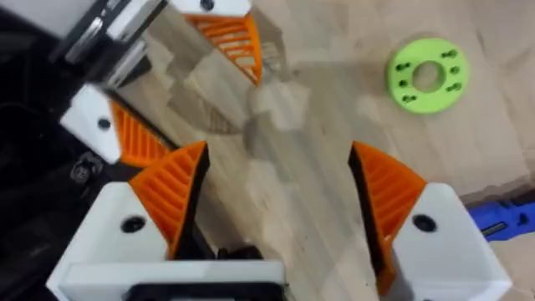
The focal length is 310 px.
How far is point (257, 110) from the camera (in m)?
0.418
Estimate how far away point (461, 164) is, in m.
0.386
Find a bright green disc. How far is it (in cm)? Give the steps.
Pixel: (426, 50)
Endpoints: (387, 76), (468, 76)
Span in pixels = 468 - 387 = 81 px
Real span ~ 8.9 cm
Depth = focal length * real span / span in pixels = 310 * 8.9 / 81 = 34.1 cm
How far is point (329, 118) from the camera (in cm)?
40.3
